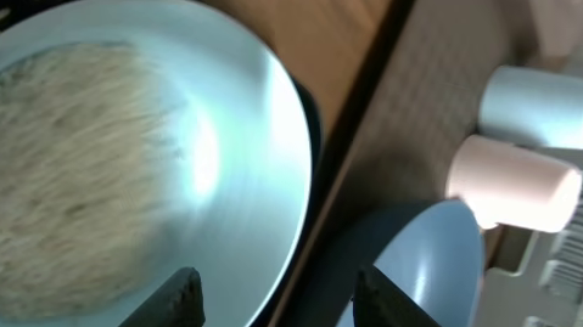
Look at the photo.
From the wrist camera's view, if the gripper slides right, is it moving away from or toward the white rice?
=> Away from
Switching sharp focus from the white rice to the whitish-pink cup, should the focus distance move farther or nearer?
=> Farther
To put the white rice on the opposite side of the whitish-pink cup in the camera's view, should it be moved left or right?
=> Right
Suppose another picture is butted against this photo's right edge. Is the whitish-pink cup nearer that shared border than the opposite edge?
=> Yes
